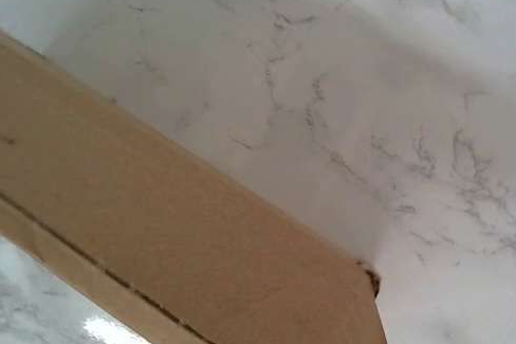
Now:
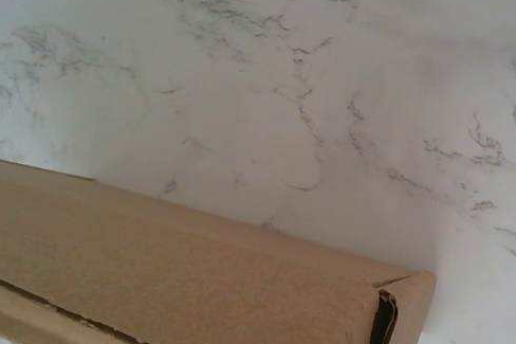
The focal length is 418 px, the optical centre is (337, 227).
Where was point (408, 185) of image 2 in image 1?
[346, 172]
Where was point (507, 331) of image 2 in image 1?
[395, 327]
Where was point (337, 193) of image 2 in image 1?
[278, 159]
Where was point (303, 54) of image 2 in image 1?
[285, 22]
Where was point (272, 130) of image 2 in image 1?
[233, 81]
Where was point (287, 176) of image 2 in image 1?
[234, 129]
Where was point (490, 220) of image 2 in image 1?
[408, 224]
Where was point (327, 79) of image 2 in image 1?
[300, 53]
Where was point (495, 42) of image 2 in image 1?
[455, 72]
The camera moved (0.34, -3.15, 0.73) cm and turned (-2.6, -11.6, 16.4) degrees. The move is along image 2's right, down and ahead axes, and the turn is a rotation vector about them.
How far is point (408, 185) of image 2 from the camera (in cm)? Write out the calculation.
Same point in image 1: (346, 172)
Lens distortion: small
With the camera's turn undone = (346, 172) rotated by (2.6, 11.6, -16.4) degrees = (412, 139)
Disparity in y = 139 - 185 = -46 px
Pixels from centre = 139 - 227 = -88 px
Depth = (focal length × move down - pixels from centre × move ahead) / disparity = (418 × (-3.15) - (-88) × 0.73) / (-46) = (-1316.7 - (-64.24)) / (-46) = -1252.46 / (-46) = 27.2 cm
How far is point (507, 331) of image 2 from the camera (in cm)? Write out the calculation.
Same point in image 1: (395, 327)
Lens distortion: small
With the camera's turn undone = (395, 327) rotated by (2.6, 11.6, -16.4) degrees = (508, 279)
Disparity in y = 279 - 331 = -52 px
Pixels from centre = 279 - 227 = 52 px
Depth = (focal length × move down - pixels from centre × move ahead) / disparity = (418 × (-3.15) - 52 × 0.73) / (-52) = (-1316.7 - 37.96) / (-52) = -1354.66 / (-52) = 26.1 cm
